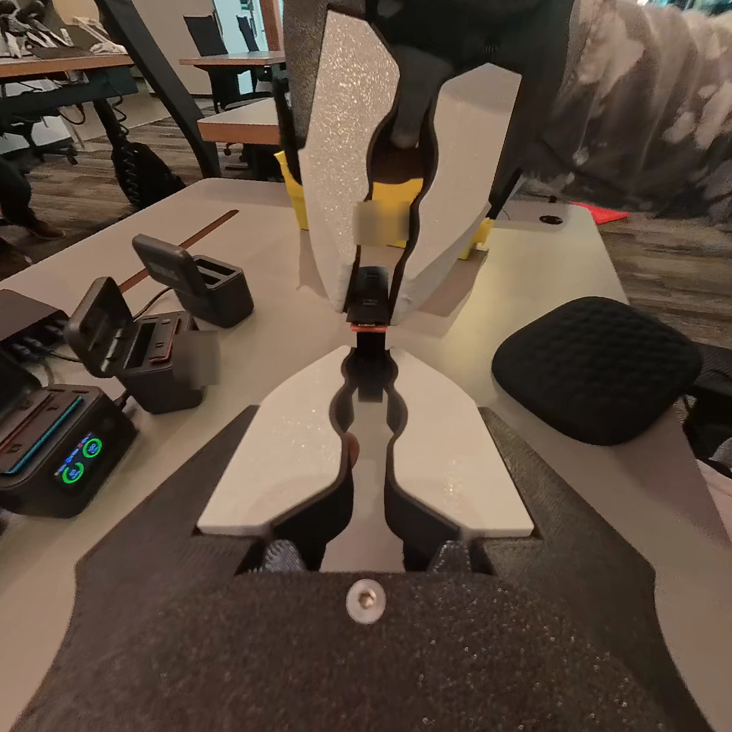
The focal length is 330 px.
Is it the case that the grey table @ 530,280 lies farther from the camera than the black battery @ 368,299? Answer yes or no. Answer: Yes.
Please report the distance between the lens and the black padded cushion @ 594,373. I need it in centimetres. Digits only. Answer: 27.0
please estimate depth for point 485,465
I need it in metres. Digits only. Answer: 0.076
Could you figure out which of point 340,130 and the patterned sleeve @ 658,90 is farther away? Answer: patterned sleeve @ 658,90
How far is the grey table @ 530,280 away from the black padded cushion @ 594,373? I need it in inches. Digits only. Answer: 7.1
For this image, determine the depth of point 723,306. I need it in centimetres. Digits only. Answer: 145.0
